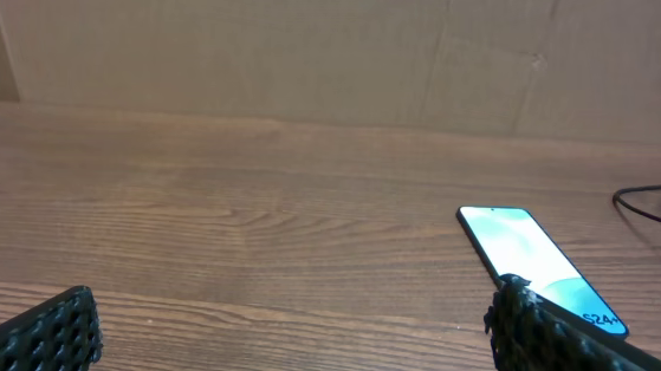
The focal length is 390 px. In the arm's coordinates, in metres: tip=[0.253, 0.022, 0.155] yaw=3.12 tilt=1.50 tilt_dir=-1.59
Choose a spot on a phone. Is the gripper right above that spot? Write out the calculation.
Phone: pixel (517, 251)
Where the gripper would land: below the image
Gap right in the image ≈ 0.227 m
Gap up in the image ≈ 0.206 m
Image right, in the arm's axes = (cos(yaw), sin(yaw)) = (cos(3.12), sin(3.12)) = (-1.000, 0.022)
Image up, in the arm's axes = (-sin(yaw), cos(yaw)) = (-0.022, -1.000)
Move = gap right × image right + gap up × image up = 0.227 × (-1.000, 0.022) + 0.206 × (-0.022, -1.000) = (-0.232, -0.201) m
Target = tip + move = (0.253, 0.022) + (-0.232, -0.201) = (0.021, -0.179) m
Distance to move = √((-0.232)² + (-0.201)²) = 0.307 m
Lined up (within 0.02 m)? 0.307 ≥ 0.02, so no
